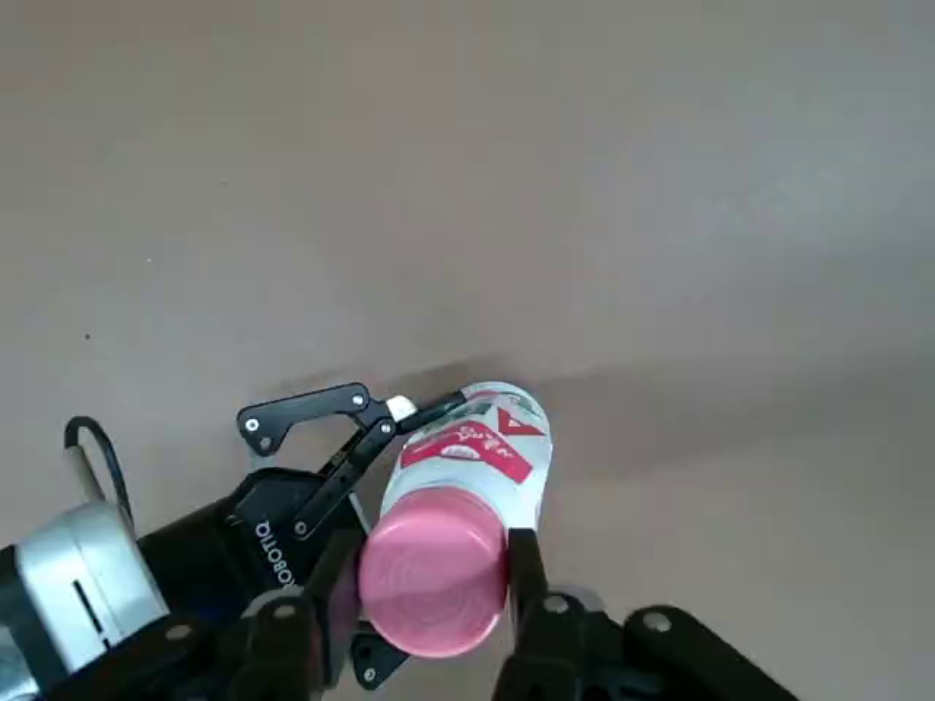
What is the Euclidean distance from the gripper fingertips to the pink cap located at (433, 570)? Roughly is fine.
2 cm
